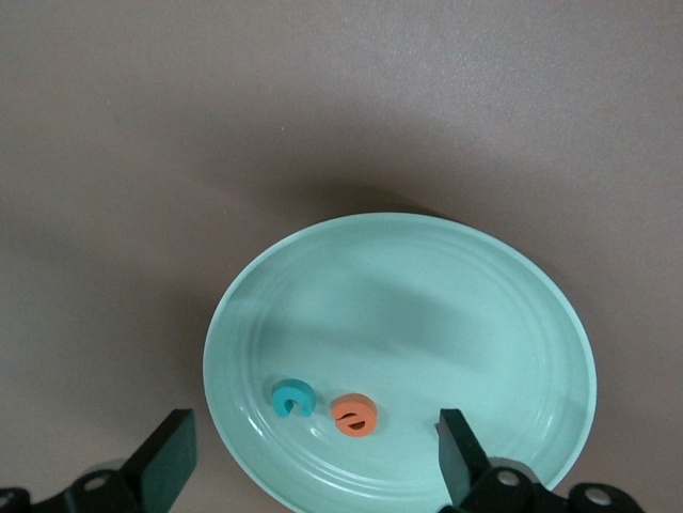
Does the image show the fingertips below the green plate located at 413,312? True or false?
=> True.
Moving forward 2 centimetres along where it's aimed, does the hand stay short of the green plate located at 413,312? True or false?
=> True.
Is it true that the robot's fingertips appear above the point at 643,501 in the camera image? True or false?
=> True.
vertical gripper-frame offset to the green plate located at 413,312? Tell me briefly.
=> Nudge it 3.0 centimetres up.
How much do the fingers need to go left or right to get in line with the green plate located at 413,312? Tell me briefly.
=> I'd say 4.6 centimetres right.
